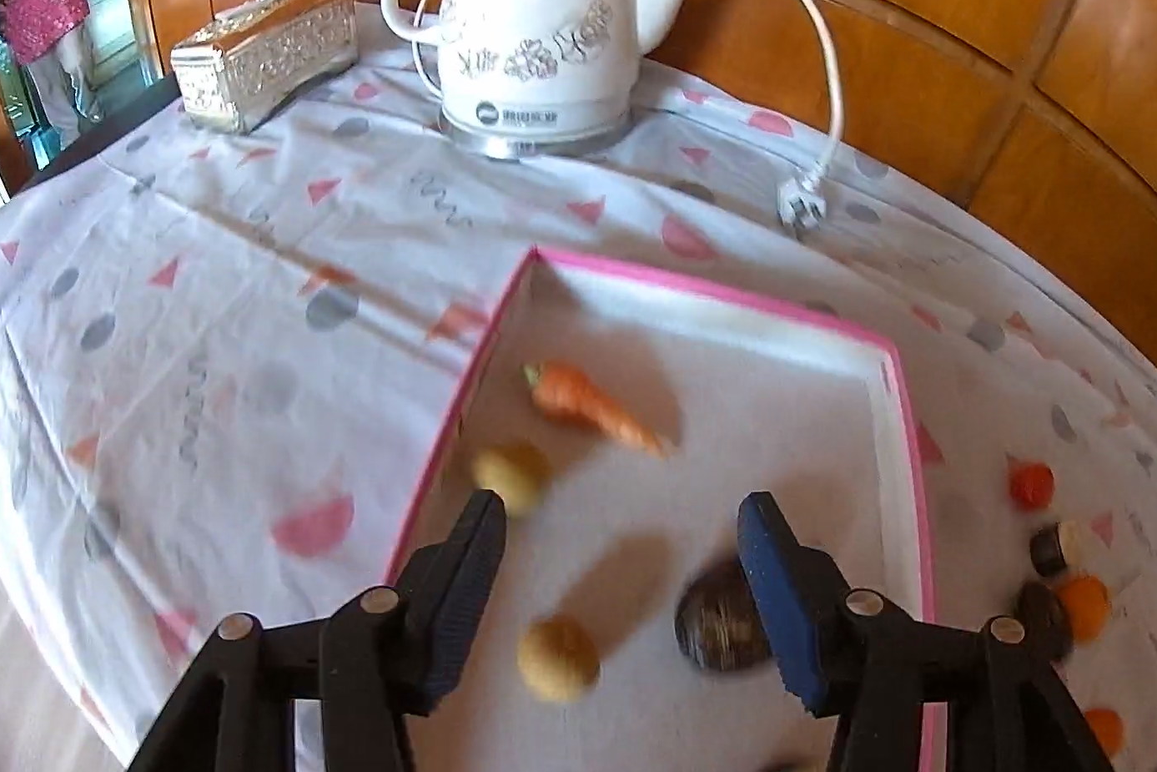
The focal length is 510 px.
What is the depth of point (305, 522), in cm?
16.6
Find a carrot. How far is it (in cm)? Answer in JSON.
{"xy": [596, 407], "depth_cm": 19.8}
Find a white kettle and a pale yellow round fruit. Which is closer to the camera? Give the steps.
White kettle: at (541, 27), depth ≈ 25.8 cm
Pale yellow round fruit: at (512, 476), depth ≈ 17.4 cm
Depths: 17.4 < 25.8
Answer: pale yellow round fruit
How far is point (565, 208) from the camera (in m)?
0.294
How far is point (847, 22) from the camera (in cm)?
30.3
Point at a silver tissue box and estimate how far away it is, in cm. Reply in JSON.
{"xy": [266, 57], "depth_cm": 30.4}
